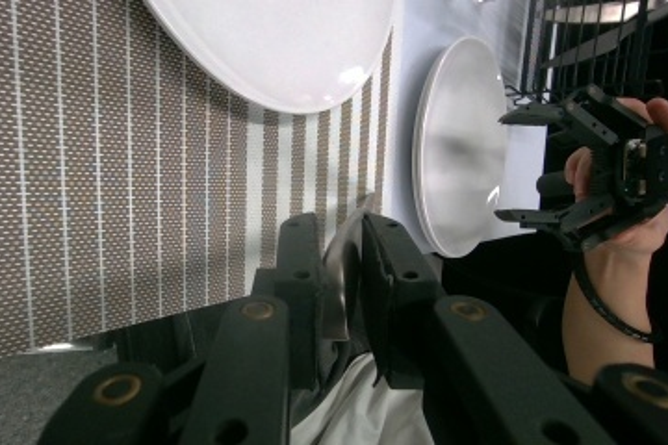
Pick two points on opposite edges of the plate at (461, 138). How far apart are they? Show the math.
Real size ≈ 19.6 cm
Edges: (447, 254), (472, 37)
Apparent size = √((472 − 447)² + (254 − 37)²) = 218 px
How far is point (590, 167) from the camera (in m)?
0.340
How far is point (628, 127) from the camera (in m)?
0.315
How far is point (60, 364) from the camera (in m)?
0.814
